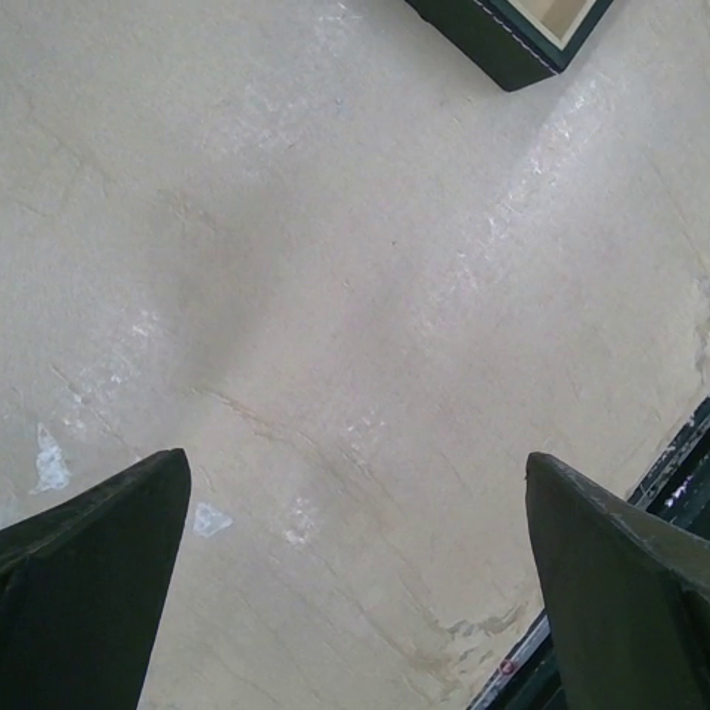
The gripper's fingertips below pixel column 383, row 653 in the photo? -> no
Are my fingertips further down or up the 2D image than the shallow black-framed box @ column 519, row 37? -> down
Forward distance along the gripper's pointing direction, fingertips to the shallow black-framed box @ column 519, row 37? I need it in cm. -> 15.5
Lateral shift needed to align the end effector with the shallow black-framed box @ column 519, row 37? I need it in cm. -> 5.5 to the right
